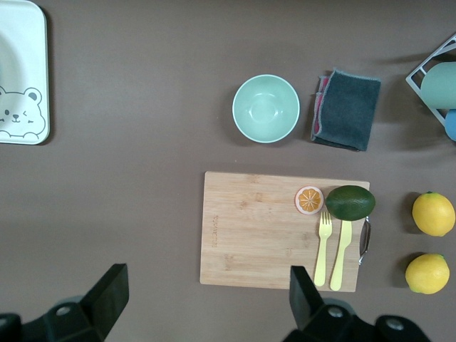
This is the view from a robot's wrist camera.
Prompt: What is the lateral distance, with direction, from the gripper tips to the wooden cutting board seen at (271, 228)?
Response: 10.0cm to the right.

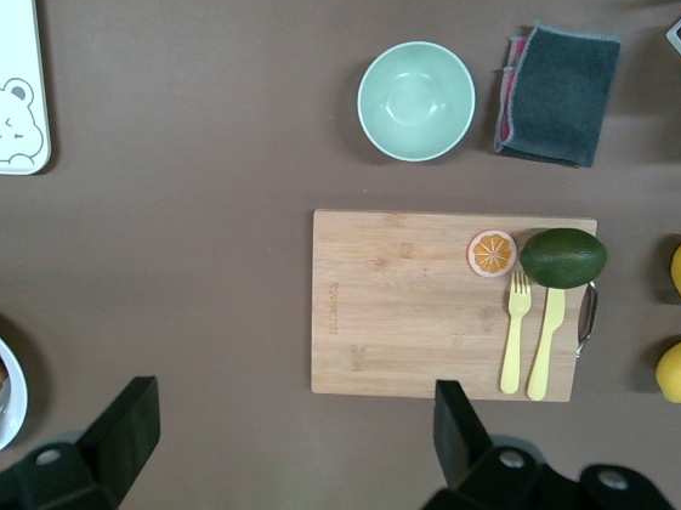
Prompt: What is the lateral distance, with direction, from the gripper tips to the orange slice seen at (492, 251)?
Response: 20.1cm to the right.

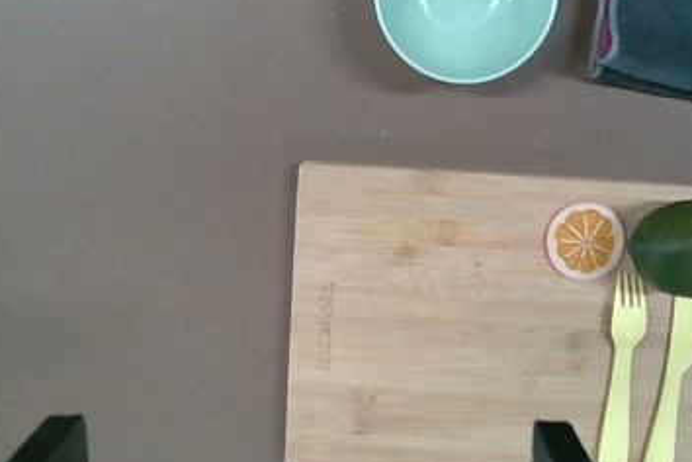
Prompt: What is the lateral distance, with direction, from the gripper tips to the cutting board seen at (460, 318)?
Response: 8.4cm to the right.

